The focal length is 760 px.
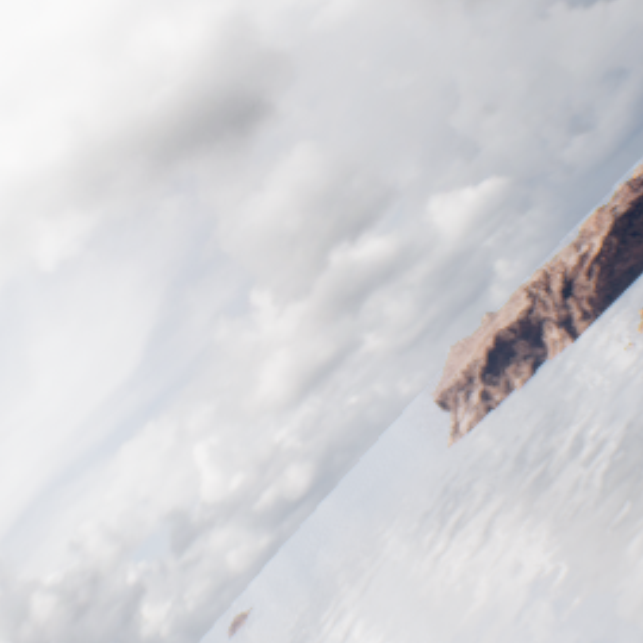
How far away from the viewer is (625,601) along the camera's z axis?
80.3 m

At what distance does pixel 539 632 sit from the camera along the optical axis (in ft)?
297

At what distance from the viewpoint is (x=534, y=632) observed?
300 feet

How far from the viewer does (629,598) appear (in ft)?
262
